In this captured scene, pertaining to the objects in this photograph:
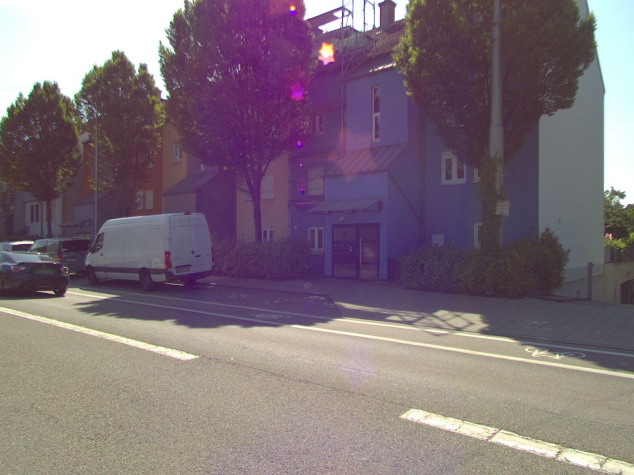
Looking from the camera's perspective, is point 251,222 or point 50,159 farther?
point 50,159

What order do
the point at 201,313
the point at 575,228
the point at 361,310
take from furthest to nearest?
1. the point at 575,228
2. the point at 361,310
3. the point at 201,313

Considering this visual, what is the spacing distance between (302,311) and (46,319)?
576cm

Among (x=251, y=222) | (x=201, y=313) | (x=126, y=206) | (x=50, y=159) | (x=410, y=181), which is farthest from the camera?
(x=50, y=159)

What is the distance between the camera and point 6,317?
913 centimetres

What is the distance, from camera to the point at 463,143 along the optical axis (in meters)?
15.6

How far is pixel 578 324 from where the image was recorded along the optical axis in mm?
9880

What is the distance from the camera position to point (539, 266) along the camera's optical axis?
44.3 ft

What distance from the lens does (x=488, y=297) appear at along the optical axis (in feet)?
44.2

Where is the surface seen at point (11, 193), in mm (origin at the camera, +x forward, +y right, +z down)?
(38640, -25035, -3532)

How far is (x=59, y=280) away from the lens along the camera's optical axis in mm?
11851

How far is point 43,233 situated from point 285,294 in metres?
34.0

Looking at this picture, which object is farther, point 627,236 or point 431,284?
point 627,236

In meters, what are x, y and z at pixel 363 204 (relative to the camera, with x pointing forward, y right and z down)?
(17.30, 1.67, -1.14)

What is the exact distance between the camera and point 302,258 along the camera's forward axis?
18637mm

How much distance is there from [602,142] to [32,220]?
43.8 metres

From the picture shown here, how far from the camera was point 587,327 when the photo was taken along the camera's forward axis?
954cm

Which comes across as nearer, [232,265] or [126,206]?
[232,265]

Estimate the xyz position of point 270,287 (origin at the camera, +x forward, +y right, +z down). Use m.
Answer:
(16.53, -1.62, 1.68)

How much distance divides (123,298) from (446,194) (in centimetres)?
1198

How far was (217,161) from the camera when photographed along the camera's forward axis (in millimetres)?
20669

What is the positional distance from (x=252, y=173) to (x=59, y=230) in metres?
25.7

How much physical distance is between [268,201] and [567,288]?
14.0 m
